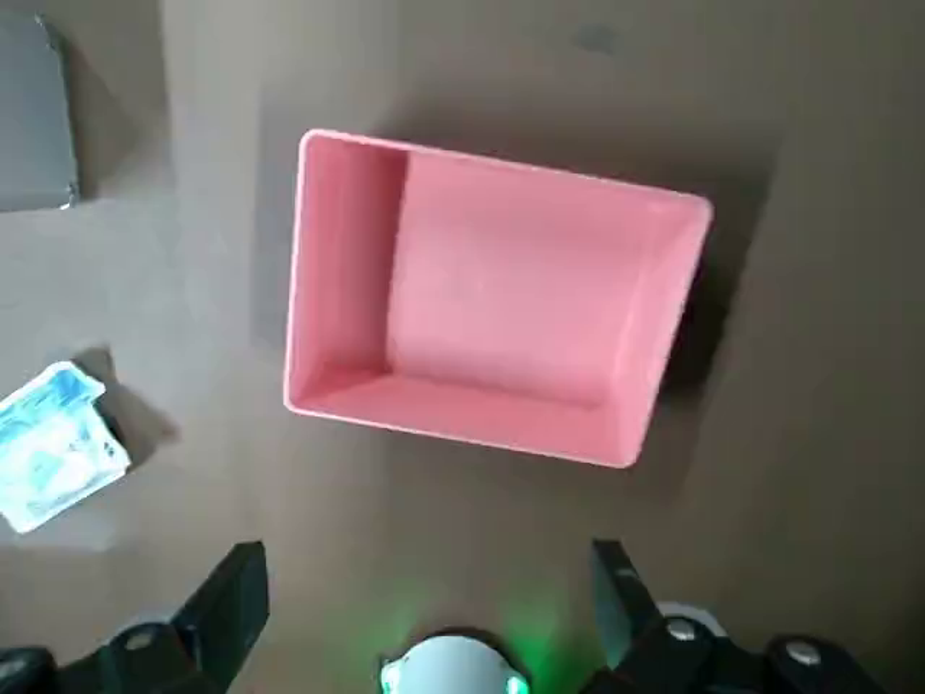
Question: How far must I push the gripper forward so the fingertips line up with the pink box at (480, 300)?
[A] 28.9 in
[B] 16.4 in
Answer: B

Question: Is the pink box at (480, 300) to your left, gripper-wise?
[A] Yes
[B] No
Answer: B

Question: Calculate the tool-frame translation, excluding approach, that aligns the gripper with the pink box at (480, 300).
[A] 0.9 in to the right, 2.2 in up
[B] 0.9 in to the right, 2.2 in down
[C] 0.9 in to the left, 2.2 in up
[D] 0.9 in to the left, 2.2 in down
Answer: A

